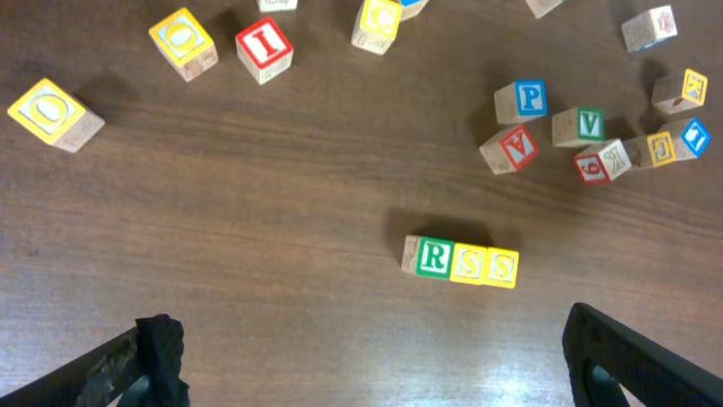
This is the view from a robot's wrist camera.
From the hand's current position, the yellow cube at pixel [501, 266] is to the right.
The distance from the camera to the yellow cube at pixel [501, 266] comes out to 30.2 cm.
